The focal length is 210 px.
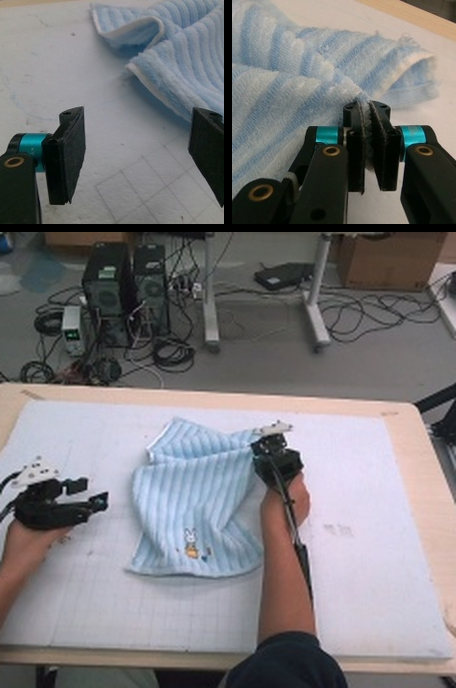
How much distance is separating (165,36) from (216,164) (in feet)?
0.521

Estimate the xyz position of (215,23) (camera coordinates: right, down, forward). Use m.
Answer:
(0.114, -0.097, 0.224)

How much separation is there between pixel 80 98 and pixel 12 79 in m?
0.062

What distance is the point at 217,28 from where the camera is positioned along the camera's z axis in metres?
0.224

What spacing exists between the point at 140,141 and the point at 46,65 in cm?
11.7

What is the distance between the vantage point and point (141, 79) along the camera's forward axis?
17.8 centimetres

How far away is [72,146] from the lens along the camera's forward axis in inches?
3.18

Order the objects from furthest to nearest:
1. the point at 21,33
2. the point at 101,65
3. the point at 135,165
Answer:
1. the point at 21,33
2. the point at 101,65
3. the point at 135,165

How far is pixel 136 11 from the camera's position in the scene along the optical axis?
28.3 centimetres

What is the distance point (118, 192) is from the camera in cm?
12.7

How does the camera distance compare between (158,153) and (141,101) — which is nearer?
(158,153)

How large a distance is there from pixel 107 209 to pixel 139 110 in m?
0.085

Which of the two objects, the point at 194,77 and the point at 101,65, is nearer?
the point at 194,77

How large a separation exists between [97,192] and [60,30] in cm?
20.1

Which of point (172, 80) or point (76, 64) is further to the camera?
point (76, 64)

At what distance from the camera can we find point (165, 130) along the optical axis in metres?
0.164

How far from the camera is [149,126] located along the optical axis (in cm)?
16.6

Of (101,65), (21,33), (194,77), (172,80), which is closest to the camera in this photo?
(172,80)

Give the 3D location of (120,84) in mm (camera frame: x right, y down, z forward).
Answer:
(8, -26, 196)

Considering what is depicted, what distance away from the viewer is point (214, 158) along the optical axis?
0.080 m

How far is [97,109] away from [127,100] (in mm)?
30

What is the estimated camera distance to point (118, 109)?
0.571 feet

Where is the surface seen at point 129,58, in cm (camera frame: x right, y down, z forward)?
(2.0, -5.8, 22.8)
